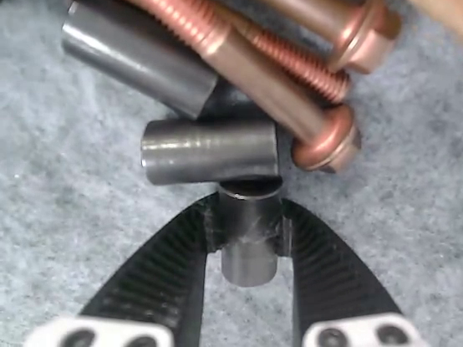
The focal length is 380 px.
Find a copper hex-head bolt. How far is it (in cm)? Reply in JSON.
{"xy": [363, 33], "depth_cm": 8.3}
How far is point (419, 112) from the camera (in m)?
0.109
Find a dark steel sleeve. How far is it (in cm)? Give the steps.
Pixel: (109, 33)
Endpoints: (69, 13), (212, 90)
Apparent size = sqrt((212 - 69)^2 + (90 - 13)^2) = 162 px
Physical size ≈ 3.5 cm
Distance = focal length * physical size / apparent size = 380 * 3.5 / 162 = 8.2 cm
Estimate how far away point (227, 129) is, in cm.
9.9
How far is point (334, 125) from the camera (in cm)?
9.6
